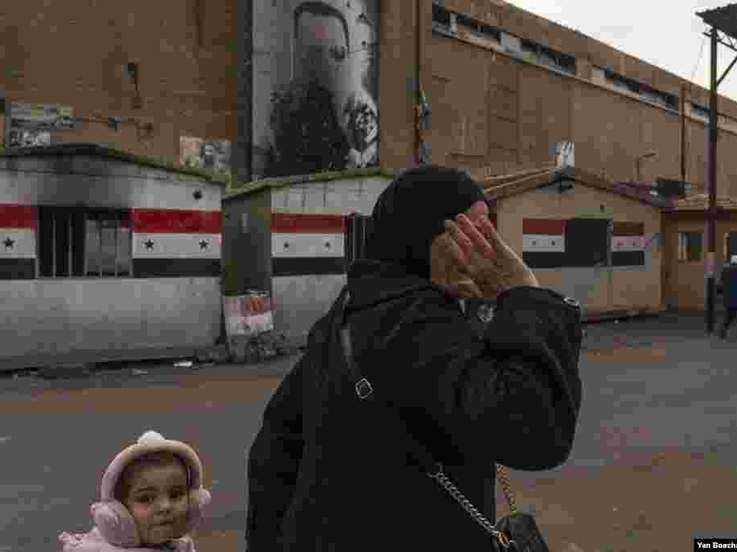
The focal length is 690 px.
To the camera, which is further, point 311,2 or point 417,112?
point 417,112

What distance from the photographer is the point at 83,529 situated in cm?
468

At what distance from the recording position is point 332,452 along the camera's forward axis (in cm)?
151

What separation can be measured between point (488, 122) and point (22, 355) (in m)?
33.3

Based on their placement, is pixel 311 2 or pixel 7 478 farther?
pixel 311 2

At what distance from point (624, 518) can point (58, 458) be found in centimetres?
491

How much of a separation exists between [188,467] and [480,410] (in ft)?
5.69

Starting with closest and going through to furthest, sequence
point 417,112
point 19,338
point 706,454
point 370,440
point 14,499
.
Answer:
point 370,440
point 14,499
point 706,454
point 19,338
point 417,112

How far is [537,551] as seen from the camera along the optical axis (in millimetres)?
1526

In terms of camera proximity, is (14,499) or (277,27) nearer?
(14,499)

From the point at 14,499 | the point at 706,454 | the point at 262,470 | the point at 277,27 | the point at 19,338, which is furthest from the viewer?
the point at 277,27

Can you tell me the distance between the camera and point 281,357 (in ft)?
41.5

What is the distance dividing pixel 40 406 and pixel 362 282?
27.3 feet

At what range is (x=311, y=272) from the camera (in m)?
13.7

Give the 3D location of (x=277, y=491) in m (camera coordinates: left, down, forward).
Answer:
(0.23, 0.56, 1.79)

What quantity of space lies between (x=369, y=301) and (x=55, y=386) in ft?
31.9

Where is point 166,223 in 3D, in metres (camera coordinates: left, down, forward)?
(3.52, -0.92, 11.97)

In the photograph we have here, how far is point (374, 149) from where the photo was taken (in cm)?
3026

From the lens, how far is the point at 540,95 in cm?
4273

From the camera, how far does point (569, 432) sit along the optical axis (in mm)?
1327

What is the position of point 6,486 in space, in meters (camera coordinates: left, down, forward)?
(2.96, 1.72, 5.58)

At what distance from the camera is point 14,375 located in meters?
10.7

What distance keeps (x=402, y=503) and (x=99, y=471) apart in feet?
17.2
